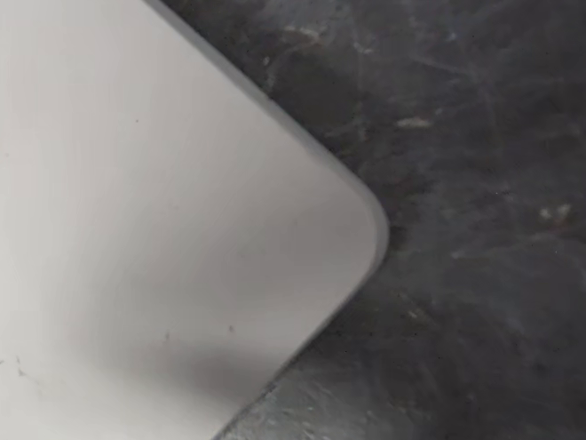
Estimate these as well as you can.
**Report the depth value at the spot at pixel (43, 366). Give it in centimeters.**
13.6 centimeters

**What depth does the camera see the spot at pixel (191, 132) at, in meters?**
0.121 meters

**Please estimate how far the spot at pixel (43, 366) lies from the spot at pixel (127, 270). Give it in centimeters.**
3.5 centimeters

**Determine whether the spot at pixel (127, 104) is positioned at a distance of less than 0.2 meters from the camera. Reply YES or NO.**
YES

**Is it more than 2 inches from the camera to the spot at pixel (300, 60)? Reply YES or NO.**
YES

